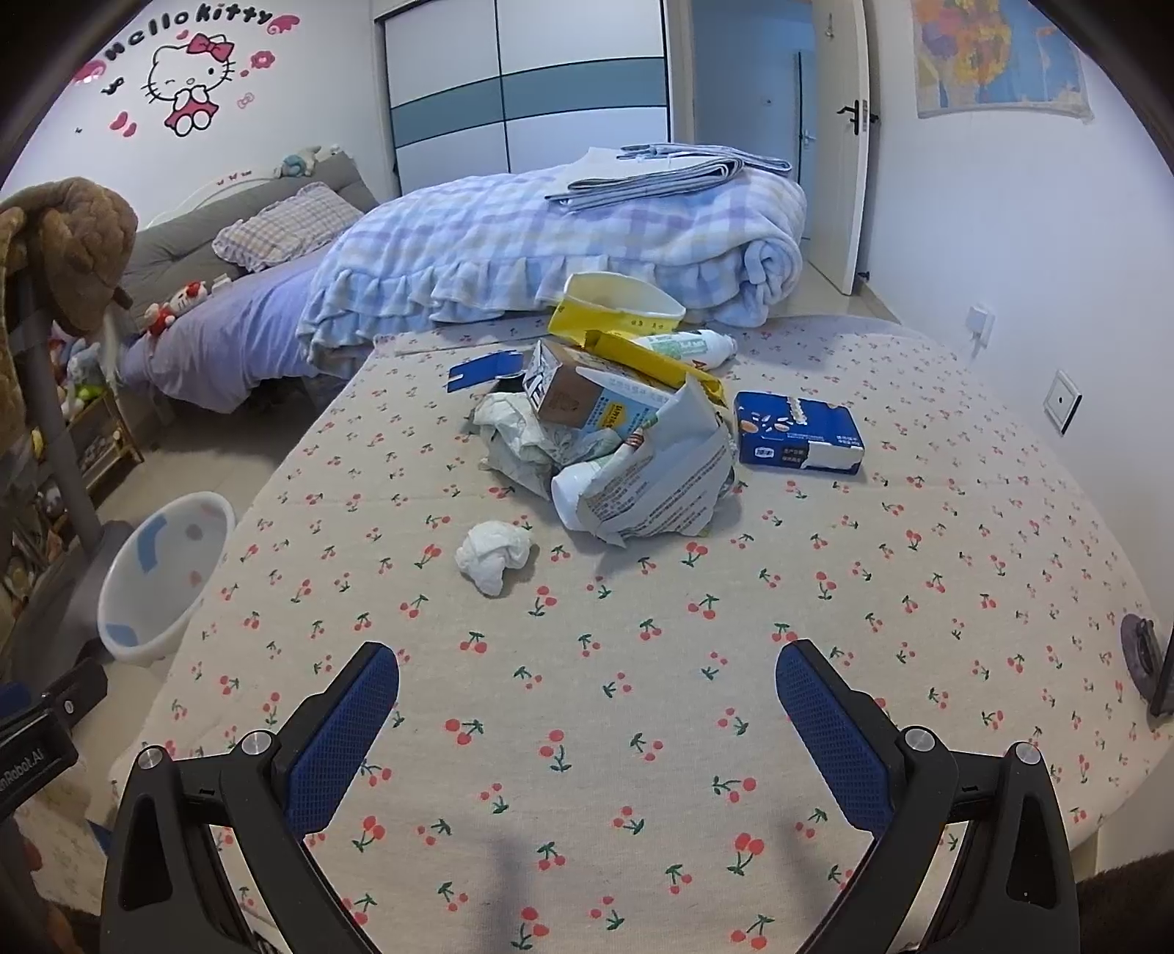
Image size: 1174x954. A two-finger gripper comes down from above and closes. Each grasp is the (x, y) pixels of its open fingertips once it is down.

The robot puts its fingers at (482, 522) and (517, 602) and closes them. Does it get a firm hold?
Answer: Yes

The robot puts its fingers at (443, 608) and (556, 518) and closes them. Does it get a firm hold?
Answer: No

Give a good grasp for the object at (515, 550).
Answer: [[470, 522], [524, 604]]

